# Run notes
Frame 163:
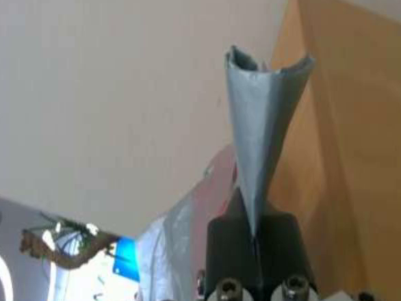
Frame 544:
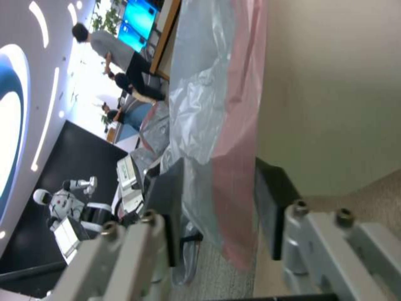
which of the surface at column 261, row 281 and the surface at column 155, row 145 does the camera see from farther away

the surface at column 155, row 145

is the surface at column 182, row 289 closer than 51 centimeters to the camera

no

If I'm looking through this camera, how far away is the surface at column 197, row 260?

approximately 92.0 centimeters

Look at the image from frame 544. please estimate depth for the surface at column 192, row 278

approximately 90.7 centimeters

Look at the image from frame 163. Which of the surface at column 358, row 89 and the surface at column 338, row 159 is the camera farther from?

the surface at column 358, row 89

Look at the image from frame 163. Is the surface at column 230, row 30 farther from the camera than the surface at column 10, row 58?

no

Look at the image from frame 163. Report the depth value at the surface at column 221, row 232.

approximately 11.9 centimeters

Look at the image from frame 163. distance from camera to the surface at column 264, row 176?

approximately 11.2 centimeters

